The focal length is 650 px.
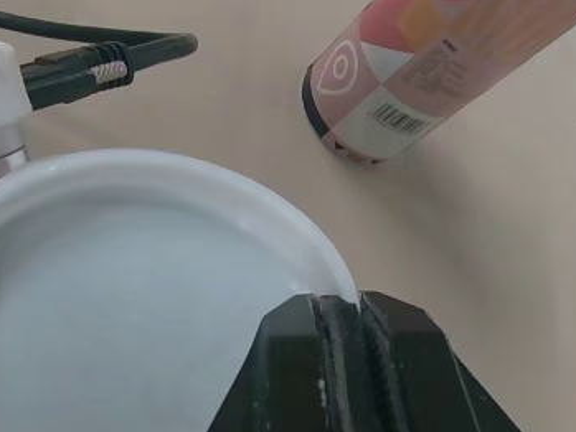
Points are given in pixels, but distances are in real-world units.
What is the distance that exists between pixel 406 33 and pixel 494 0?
41 millimetres

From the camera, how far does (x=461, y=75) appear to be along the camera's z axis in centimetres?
28.4

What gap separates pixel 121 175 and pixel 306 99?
251 mm

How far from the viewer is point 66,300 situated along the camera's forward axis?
9.7cm

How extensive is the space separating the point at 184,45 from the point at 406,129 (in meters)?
0.15

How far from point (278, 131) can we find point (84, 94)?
174mm

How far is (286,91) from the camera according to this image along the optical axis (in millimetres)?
338

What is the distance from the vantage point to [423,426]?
6.2 centimetres

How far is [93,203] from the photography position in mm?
97

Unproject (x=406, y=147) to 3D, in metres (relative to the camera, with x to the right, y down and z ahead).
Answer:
(0.062, -0.035, 0.341)

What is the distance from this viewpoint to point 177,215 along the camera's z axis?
10.3 centimetres

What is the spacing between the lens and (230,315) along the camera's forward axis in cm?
10.3

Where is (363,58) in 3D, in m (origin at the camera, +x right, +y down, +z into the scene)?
(0.035, -0.072, 0.303)

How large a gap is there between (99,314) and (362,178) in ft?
0.83

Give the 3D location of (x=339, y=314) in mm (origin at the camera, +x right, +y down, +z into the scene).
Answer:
(7, 13, 87)

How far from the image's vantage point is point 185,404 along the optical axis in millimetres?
99

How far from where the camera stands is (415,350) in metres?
0.07

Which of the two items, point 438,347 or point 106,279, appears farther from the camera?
point 106,279

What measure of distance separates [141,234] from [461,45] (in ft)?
0.68

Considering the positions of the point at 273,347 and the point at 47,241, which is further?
the point at 47,241
